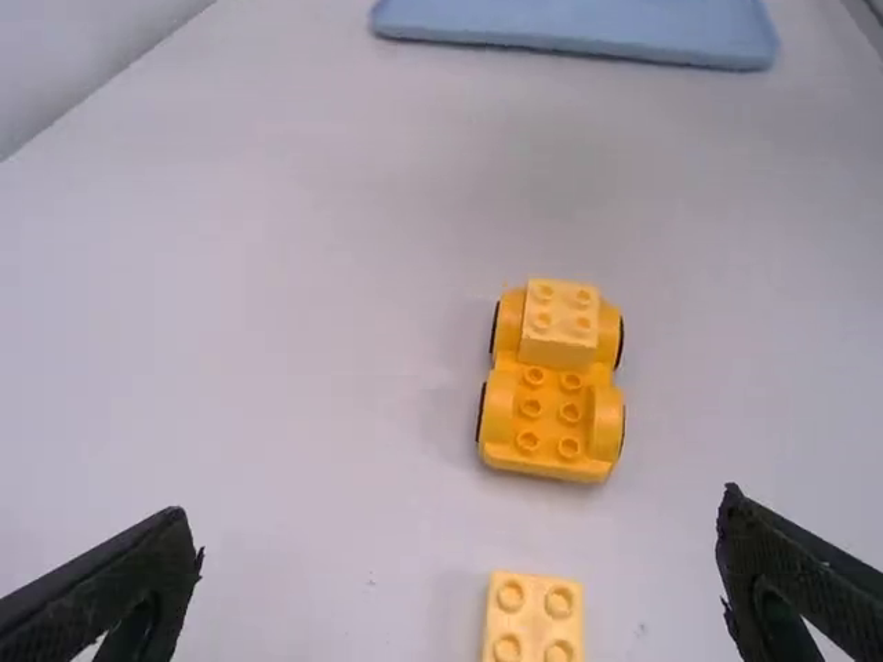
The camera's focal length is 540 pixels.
Horizontal and vertical move so the jaws point at the yellow plastic block at pixel column 534, row 610? A rough figure will do. right by 1 inch; down by 3 inches
In the direction the fingers point, how far is the yellow plastic block at pixel column 534, row 610 ahead of the jaws? A rough figure will do. 2 inches
